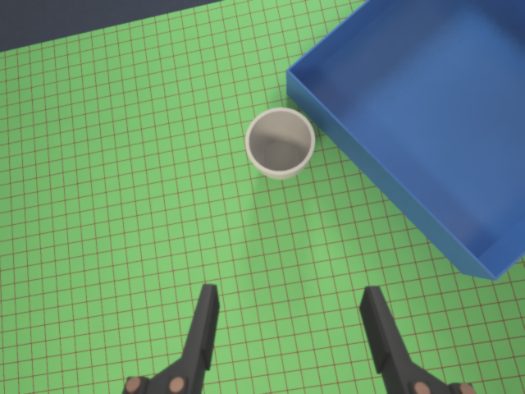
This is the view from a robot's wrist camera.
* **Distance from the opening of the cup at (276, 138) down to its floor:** 6 centimetres
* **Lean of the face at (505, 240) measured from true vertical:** 1 degree
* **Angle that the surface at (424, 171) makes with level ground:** 0 degrees
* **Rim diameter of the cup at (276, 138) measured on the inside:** 6 centimetres
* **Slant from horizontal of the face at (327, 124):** 90 degrees
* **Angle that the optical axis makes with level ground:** 80 degrees
